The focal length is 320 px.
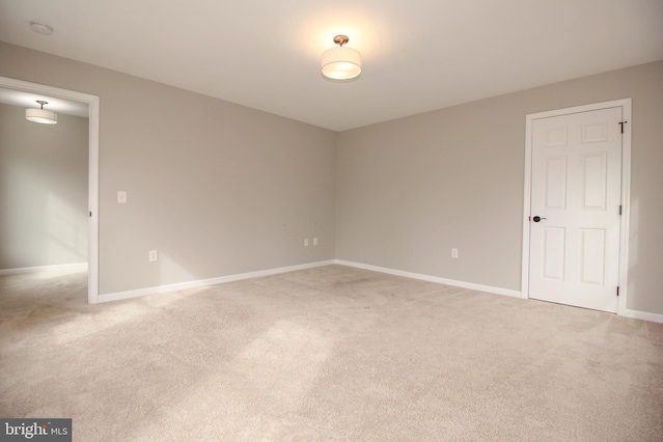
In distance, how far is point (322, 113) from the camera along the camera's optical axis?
469 centimetres

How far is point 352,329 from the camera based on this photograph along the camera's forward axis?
2.66m

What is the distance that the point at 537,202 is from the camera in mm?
3585

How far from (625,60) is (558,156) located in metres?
0.95

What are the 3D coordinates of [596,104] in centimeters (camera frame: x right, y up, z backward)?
(262, 115, -320)

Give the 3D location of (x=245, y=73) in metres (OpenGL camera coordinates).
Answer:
(-0.88, 1.51, -3.32)

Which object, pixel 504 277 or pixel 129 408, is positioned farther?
pixel 504 277

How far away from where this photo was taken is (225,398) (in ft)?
5.48

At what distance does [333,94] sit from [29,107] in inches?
178

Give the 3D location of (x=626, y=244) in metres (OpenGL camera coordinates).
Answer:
(2.77, -0.22, -3.04)

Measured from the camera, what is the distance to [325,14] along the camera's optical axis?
2.32 m

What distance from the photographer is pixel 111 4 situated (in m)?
2.23

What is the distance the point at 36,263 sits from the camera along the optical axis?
4876 mm

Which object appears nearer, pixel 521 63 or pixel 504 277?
pixel 521 63

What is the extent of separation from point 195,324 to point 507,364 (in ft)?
7.78

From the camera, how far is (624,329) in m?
2.72

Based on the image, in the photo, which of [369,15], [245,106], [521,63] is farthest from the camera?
[245,106]

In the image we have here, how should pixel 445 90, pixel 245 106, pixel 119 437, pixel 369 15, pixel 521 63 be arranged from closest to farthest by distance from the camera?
pixel 119 437 → pixel 369 15 → pixel 521 63 → pixel 445 90 → pixel 245 106

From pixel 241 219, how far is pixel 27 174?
333 cm

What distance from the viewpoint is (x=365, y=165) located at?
17.4ft

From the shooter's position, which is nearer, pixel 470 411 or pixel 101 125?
pixel 470 411

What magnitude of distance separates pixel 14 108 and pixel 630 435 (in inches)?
282

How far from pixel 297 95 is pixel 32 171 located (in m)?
4.19
